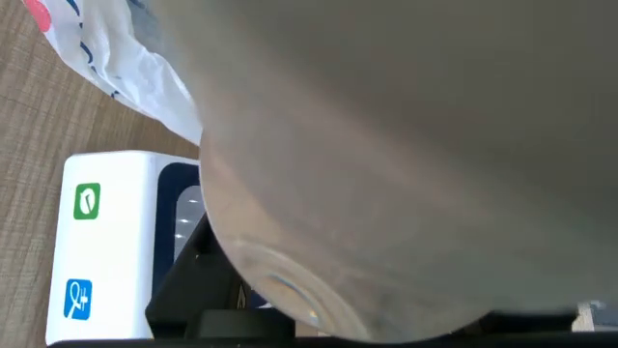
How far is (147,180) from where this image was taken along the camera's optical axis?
143 mm

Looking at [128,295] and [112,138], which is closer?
[128,295]

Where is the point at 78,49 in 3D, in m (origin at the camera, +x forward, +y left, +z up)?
(0.142, 0.106, 0.056)

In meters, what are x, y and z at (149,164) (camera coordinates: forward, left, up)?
(0.144, 0.074, 0.003)

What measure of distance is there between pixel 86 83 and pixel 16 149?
5.2 cm

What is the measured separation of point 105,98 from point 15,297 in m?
0.116

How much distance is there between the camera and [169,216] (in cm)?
15.0

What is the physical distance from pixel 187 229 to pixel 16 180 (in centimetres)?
8.6

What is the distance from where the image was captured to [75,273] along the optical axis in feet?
0.486

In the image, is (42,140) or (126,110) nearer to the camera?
(42,140)

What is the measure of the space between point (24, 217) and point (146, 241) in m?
0.070

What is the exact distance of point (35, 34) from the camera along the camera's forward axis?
0.162 m

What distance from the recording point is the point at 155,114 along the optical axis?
0.558ft

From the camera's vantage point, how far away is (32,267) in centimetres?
15.5

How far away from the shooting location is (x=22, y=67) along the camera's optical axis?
15.7 cm

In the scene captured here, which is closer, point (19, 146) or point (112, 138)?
point (19, 146)

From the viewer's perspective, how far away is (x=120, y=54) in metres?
0.154

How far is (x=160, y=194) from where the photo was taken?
14.6cm

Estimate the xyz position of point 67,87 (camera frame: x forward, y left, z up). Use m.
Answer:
(0.174, 0.136, 0.048)

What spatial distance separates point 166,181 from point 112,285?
0.172ft

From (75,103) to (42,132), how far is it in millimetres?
25
